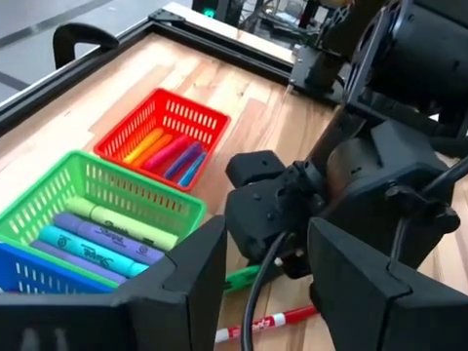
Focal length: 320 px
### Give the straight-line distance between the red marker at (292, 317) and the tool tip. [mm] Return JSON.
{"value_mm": 249}

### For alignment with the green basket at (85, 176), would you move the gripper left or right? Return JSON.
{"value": "left"}

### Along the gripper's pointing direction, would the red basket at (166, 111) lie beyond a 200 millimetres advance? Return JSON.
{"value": true}

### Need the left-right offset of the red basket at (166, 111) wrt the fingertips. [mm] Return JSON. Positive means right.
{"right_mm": -122}

